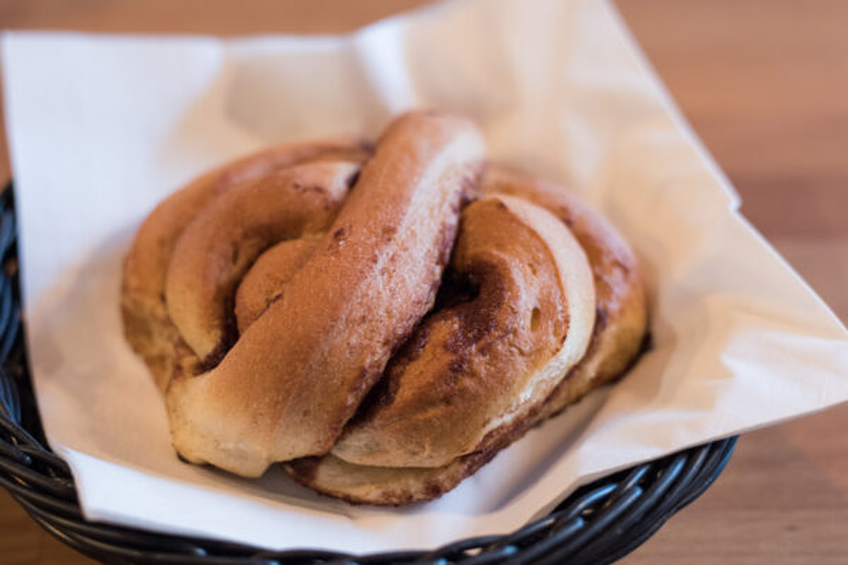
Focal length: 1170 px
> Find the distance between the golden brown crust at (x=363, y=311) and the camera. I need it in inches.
About 10.1 in from the camera.
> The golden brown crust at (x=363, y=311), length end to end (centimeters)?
About 12.0 cm.
